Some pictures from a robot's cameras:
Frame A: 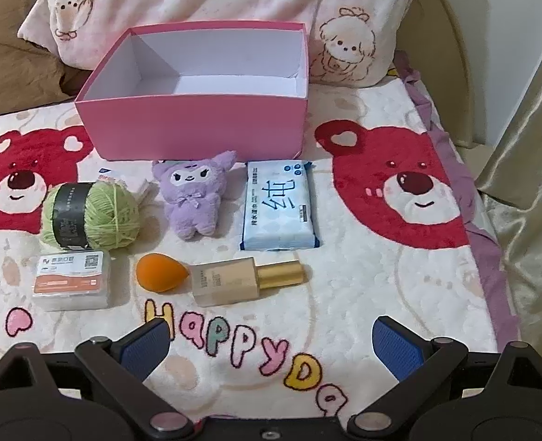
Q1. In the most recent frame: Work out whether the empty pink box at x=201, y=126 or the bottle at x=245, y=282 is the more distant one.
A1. the empty pink box

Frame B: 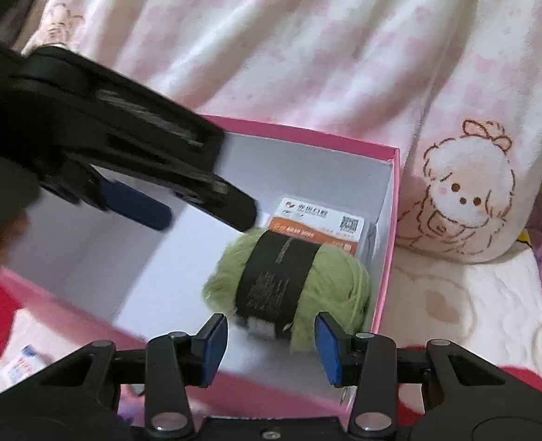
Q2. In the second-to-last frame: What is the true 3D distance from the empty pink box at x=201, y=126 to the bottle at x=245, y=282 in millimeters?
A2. around 194 millimeters

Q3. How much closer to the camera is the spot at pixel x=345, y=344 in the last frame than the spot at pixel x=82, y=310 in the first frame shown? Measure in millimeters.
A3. 219 millimeters

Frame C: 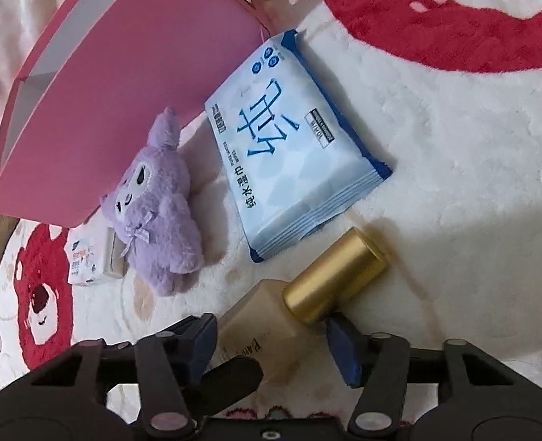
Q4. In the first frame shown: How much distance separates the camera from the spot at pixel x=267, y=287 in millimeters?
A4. around 339 millimeters

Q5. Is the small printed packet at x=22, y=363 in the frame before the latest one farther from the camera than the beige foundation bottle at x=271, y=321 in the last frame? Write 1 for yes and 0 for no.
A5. 1

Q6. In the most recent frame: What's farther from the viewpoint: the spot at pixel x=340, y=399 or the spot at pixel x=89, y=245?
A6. the spot at pixel x=89, y=245

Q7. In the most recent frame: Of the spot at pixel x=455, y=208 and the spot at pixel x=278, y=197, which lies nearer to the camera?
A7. the spot at pixel x=455, y=208

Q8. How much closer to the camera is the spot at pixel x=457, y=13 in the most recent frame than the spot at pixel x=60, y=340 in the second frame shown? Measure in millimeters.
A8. 122 millimeters

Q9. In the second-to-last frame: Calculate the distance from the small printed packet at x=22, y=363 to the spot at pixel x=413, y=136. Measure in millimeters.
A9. around 400 millimeters

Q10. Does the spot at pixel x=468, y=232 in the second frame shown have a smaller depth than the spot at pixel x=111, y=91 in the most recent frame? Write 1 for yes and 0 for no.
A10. 0

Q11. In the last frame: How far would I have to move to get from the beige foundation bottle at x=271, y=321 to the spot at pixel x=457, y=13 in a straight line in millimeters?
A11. around 183 millimeters

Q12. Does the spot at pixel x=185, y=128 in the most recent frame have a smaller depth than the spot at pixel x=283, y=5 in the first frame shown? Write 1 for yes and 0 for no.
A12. 1

